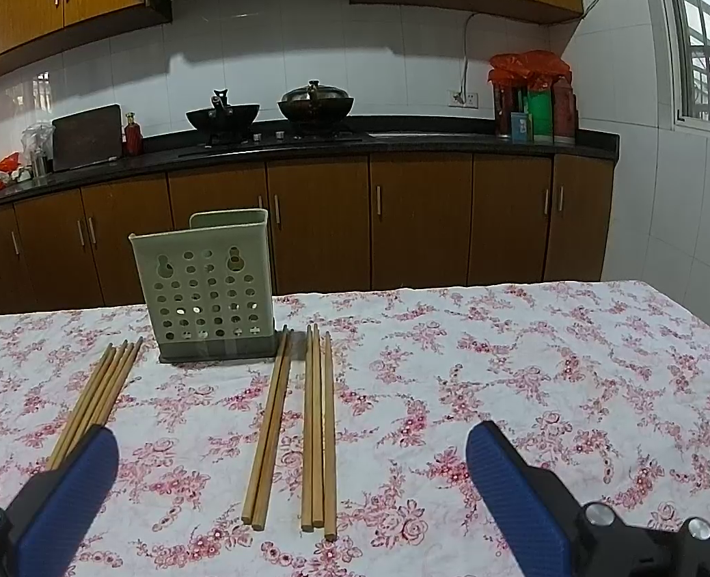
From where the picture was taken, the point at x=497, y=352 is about 44.6 cm away.
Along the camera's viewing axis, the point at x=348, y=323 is 50.5 cm out.
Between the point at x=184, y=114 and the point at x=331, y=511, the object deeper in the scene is the point at x=184, y=114.
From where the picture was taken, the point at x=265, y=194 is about 153.0 cm away.
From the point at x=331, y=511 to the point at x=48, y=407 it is 30.6 cm.
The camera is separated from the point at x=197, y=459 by 29.0 cm.
